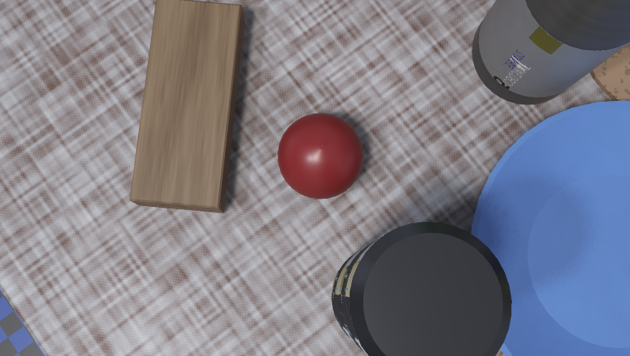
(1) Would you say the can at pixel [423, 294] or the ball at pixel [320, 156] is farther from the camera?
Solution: The ball
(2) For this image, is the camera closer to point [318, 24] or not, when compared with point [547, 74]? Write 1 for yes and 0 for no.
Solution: 0
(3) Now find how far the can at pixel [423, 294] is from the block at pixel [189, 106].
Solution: 172 millimeters
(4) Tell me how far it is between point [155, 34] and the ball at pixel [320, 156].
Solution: 108 millimeters
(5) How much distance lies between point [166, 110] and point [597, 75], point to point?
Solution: 229 millimeters
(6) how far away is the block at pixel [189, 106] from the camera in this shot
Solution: 340 millimeters
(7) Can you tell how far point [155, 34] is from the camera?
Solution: 346 millimeters
